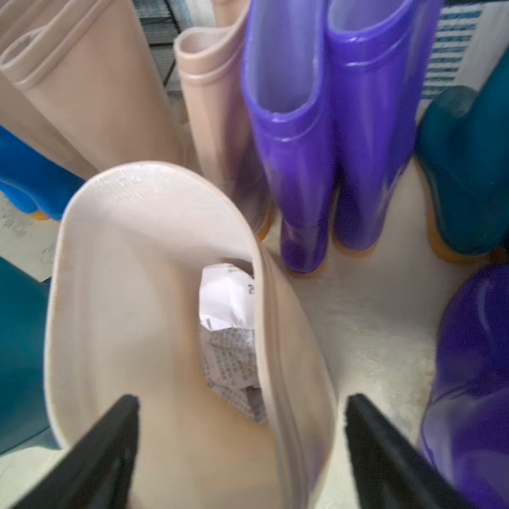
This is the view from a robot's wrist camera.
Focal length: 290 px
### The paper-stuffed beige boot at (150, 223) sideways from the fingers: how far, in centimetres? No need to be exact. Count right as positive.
-6

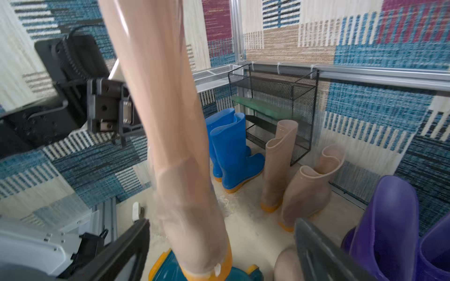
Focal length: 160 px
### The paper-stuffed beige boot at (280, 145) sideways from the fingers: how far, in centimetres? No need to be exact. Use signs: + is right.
+15

